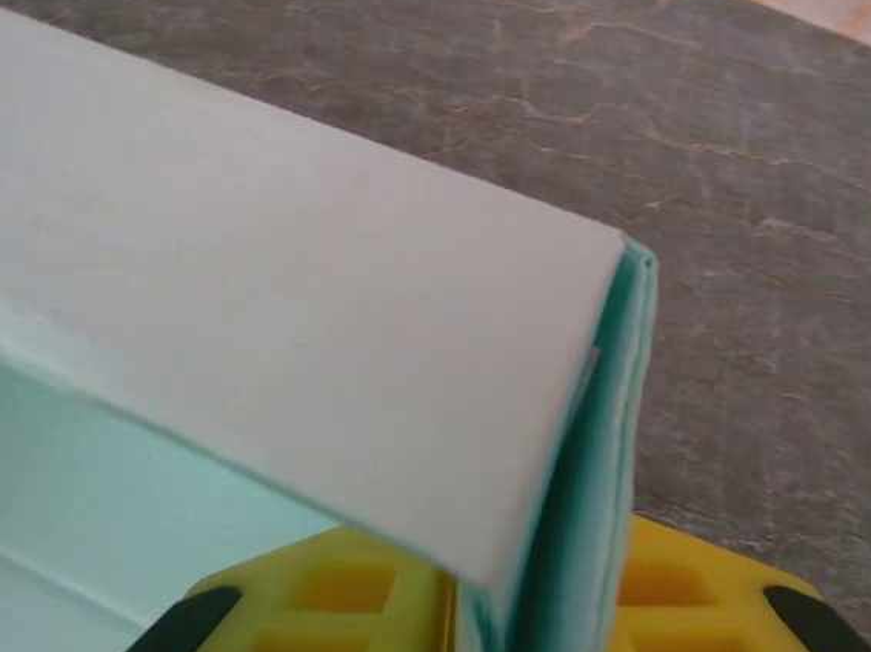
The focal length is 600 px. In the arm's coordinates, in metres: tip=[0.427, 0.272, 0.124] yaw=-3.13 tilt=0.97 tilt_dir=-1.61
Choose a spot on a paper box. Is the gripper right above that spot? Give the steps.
Paper box: pixel (279, 326)
Spot straight below the gripper: (501, 520)
Offset right in the picture ≈ -0.028 m
Offset up in the picture ≈ 0.014 m
Picture right, in the arm's axes = (cos(yaw), sin(yaw)) = (cos(-3.13), sin(-3.13)) = (-1.000, -0.012)
Picture up, in the arm's axes = (-sin(yaw), cos(yaw)) = (0.012, -1.000)
Move = offset right * picture right + offset up * picture up = -0.028 * (-1.000, -0.012) + 0.014 * (0.012, -1.000) = (0.028, -0.014) m
Target = tip + move = (0.427, 0.272) + (0.028, -0.014) = (0.455, 0.258) m
Distance to move = sqrt(0.028^2 + (-0.014)^2) = 0.031 m
Lined up (within 0.02 m)? 0.031 >= 0.02, so no
